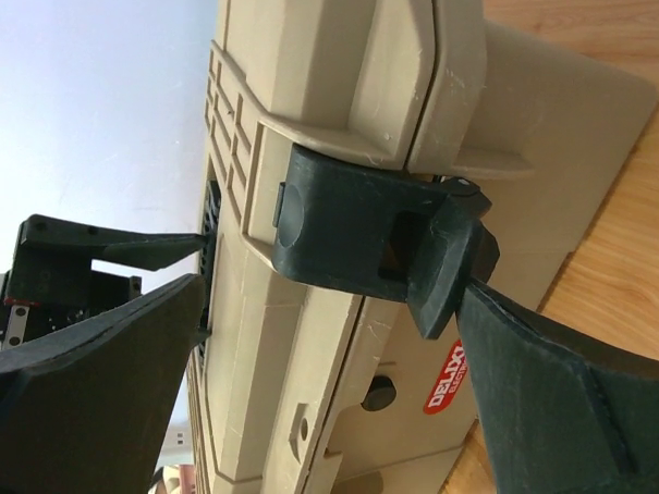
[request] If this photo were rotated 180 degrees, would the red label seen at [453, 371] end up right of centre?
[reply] no
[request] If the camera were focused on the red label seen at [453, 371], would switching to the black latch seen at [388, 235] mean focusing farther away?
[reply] no
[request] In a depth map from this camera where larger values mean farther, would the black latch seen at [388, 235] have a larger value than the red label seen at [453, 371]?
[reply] no
